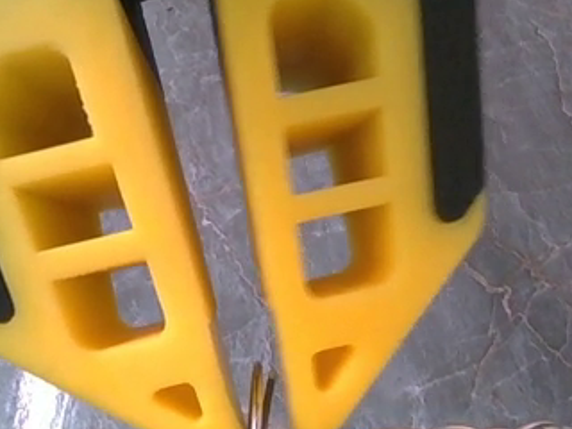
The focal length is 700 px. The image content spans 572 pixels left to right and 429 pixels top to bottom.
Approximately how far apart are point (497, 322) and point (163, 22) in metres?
0.22

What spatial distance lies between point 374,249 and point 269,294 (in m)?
0.01

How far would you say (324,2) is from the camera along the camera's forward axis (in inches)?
2.96

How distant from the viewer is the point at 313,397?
8.5 centimetres

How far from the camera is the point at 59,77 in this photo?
0.252 ft

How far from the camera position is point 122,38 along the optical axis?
7.1 cm

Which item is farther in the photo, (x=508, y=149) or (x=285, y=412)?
(x=508, y=149)

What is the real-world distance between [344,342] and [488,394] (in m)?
0.19

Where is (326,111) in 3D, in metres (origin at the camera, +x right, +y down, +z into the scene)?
(0.004, -0.011, 0.076)

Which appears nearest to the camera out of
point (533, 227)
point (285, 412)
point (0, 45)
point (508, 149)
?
point (0, 45)

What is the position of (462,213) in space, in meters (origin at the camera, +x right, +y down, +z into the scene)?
(0.020, 0.000, 0.082)

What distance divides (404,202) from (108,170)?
0.110 ft

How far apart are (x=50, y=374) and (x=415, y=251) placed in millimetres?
45

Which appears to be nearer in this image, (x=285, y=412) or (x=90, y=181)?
(x=90, y=181)

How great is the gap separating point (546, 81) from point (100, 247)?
0.971ft

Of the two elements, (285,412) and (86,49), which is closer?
(86,49)

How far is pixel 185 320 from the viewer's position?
0.263 feet

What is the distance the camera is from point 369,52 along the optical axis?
78 millimetres

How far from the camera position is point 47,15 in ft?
0.23

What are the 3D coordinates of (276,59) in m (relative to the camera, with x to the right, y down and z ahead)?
(-0.001, -0.018, 0.083)

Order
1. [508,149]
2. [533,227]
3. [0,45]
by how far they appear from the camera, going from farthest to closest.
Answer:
[508,149], [533,227], [0,45]

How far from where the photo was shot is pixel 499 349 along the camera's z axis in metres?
0.26

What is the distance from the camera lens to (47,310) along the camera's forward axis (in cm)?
7.8
